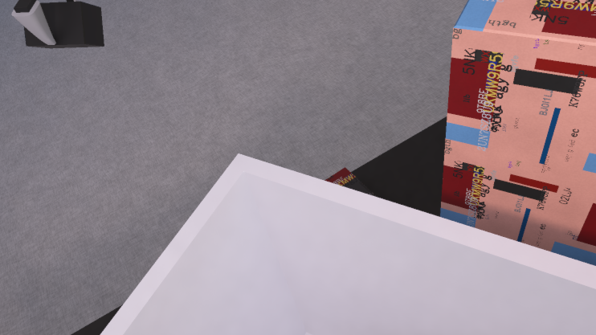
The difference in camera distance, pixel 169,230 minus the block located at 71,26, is 105.9 centimeters.
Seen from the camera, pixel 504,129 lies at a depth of 23.3 centimeters.
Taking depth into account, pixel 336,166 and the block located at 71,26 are 118.3 centimeters apart.
